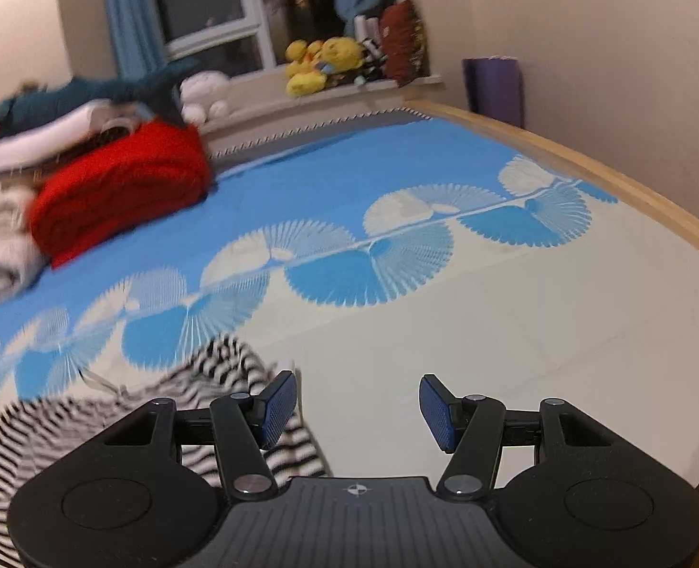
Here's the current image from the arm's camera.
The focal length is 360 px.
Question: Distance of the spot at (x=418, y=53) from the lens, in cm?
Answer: It's about 123.6 centimeters away.

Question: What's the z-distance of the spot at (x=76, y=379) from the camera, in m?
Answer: I'd estimate 0.434 meters.

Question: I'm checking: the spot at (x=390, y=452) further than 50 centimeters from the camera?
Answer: no

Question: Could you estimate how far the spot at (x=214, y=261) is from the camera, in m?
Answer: 0.628 meters.

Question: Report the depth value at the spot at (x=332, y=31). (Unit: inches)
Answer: It's roughly 68.6 inches from the lens.

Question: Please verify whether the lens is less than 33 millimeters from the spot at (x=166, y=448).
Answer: no

